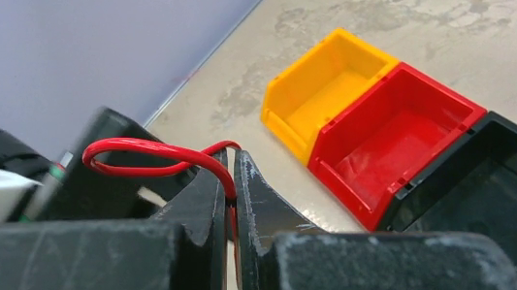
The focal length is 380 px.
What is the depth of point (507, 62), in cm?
51.0
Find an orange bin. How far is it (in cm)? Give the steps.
Location: (304, 97)
Opposite edges: (277, 136), (362, 40)
Size in the image = √((362 - 277)² + (136 - 40)²) = 128 px
Physical size ≈ 18.1 cm
Distance from the camera = focal length · physical size / size in the image = 380 · 18.1 / 128 = 53.7 cm
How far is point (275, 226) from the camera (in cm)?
7.5
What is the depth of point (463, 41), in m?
0.559
